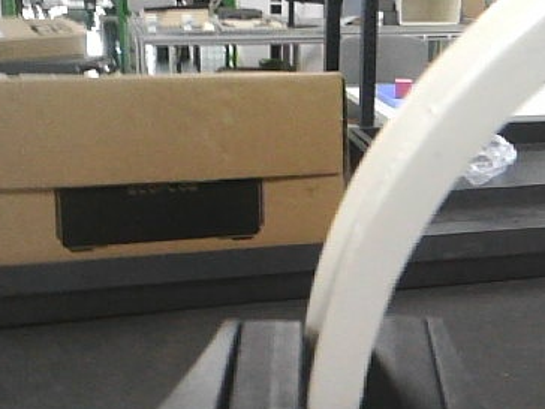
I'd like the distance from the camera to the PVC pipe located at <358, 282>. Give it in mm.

86 mm

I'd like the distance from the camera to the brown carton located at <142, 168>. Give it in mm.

910 mm

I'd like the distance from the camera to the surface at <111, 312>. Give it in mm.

942 mm

